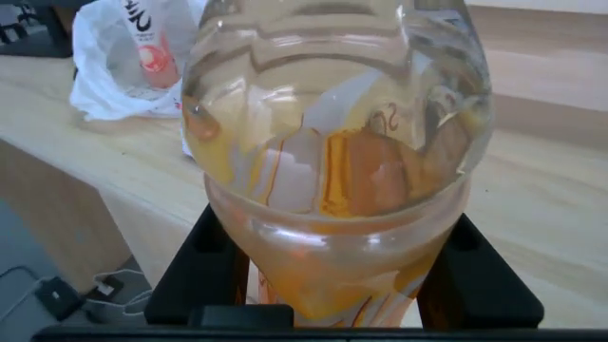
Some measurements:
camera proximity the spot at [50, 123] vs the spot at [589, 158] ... The spot at [589, 158].
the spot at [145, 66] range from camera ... 21.6 in.
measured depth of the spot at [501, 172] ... 14.2 in.
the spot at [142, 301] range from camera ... 47.6 in.
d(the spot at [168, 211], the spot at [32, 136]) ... 12.3 in.
